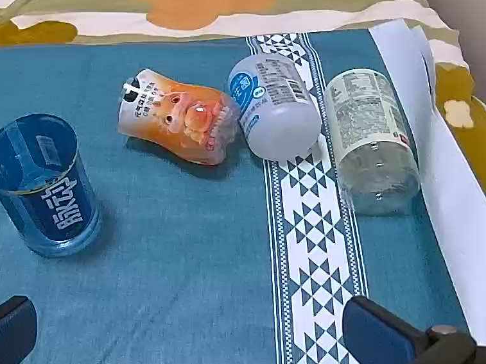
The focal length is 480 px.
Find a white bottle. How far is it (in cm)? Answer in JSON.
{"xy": [271, 108], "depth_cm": 35.5}
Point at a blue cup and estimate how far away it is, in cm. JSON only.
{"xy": [43, 188], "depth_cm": 28.4}
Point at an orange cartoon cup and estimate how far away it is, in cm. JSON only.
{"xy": [178, 118], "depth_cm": 35.7}
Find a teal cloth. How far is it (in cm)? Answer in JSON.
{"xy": [178, 243], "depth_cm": 35.4}
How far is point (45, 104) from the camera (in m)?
0.443
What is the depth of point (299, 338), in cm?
30.8
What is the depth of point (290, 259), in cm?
34.4
